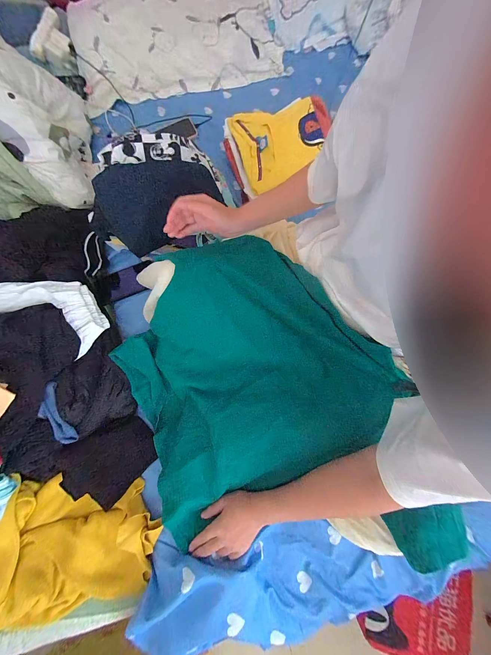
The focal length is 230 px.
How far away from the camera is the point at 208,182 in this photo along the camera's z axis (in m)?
0.53

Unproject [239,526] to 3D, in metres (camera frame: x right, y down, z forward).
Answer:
(-0.011, 0.351, 0.408)

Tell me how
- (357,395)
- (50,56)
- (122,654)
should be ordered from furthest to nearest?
(50,56)
(122,654)
(357,395)

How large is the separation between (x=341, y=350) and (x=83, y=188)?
2.545 ft

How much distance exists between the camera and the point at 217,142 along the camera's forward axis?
0.74 meters

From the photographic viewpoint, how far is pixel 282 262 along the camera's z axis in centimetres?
46.4

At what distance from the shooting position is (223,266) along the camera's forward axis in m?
0.45

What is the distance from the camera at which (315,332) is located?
45.6 centimetres

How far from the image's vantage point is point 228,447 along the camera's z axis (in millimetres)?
430

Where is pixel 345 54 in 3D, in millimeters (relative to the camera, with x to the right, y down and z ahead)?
(346, -946, 802)

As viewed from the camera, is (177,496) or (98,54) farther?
(98,54)

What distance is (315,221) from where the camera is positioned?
452mm

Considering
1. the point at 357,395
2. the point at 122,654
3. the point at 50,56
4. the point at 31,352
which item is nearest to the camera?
the point at 357,395

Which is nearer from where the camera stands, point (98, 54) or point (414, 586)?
point (414, 586)

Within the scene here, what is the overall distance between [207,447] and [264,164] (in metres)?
0.71

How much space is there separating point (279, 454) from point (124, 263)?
0.60 m

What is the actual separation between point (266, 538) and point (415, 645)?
21.67 inches

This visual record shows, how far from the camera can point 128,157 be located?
501 mm

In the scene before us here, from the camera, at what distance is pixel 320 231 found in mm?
445

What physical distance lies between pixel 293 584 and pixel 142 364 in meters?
0.52

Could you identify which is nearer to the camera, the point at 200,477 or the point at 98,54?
the point at 200,477

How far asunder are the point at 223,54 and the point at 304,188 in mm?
748

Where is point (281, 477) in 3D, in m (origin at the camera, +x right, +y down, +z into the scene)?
(0.062, 0.257, 0.398)
